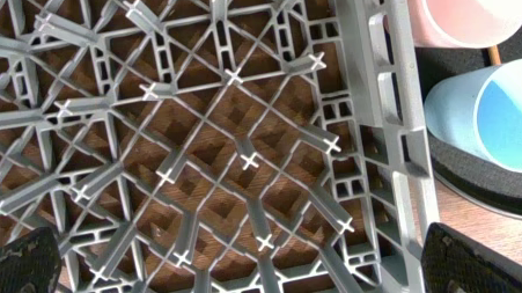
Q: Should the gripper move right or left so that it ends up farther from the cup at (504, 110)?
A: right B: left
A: B: left
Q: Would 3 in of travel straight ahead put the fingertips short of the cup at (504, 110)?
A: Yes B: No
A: A: Yes
